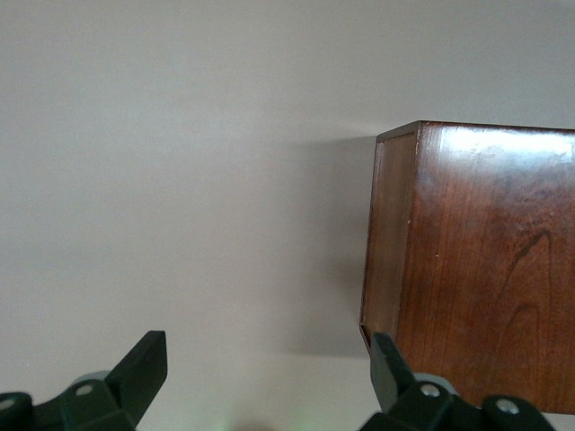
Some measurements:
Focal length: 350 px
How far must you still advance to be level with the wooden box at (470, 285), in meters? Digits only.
0.238
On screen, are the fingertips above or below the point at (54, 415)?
above
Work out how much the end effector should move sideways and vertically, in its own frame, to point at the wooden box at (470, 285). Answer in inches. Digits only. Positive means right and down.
+8.7, +1.4
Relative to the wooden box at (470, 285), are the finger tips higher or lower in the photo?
lower
